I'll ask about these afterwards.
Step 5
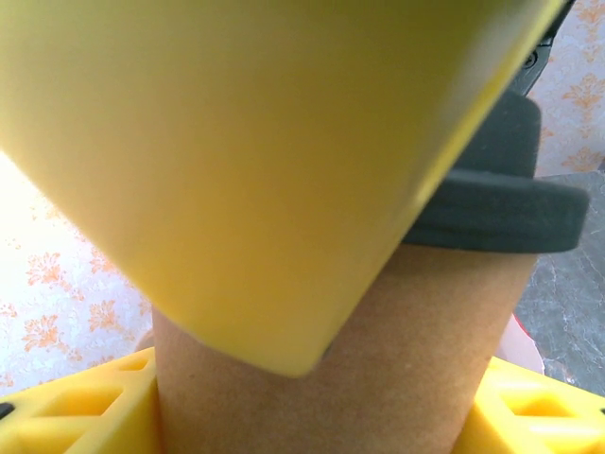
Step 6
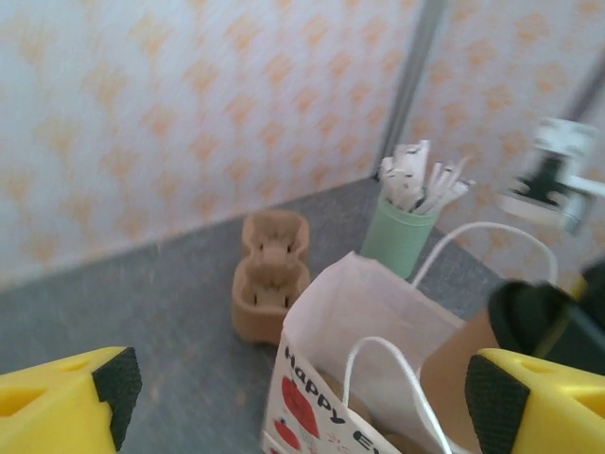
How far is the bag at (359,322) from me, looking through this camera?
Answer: 15.4 inches
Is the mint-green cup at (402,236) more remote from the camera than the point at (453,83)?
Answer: No
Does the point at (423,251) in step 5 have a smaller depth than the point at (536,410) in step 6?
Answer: Yes
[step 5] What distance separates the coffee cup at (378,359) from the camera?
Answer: 1.9 inches
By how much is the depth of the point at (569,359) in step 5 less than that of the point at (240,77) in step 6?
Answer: 9.3 inches
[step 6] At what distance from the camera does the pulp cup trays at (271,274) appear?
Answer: 21.6 inches
